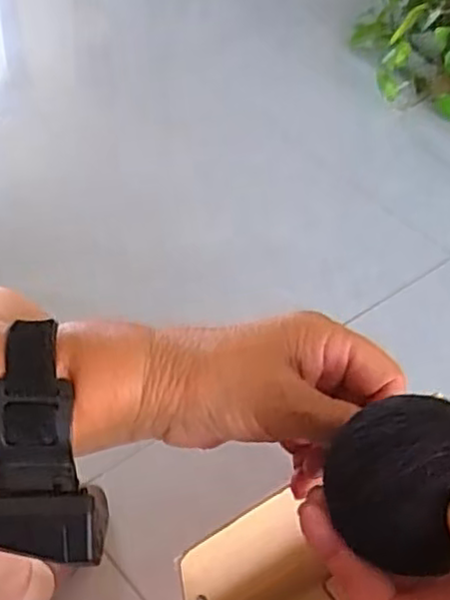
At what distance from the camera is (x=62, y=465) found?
0.312m

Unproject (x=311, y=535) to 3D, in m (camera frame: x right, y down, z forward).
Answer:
(0.035, 0.096, 0.269)

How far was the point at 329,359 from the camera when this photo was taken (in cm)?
31.8

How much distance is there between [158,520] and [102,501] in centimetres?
7.2

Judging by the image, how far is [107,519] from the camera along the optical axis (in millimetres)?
789

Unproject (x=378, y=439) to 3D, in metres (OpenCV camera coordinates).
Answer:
(0.056, 0.051, 0.246)

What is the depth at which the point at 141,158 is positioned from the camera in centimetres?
209.7

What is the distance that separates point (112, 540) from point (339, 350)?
21.72 inches

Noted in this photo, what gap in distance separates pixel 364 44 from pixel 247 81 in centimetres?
32.7

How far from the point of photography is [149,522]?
785 mm

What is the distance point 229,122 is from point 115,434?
5.987 ft

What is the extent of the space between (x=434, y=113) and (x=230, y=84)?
2.239ft

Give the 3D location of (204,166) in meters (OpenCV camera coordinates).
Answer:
(-0.057, -0.345, 1.956)

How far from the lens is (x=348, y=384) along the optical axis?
322 millimetres

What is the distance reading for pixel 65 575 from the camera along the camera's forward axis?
744 mm

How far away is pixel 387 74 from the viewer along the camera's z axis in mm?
1607

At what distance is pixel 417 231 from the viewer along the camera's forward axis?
1.336m
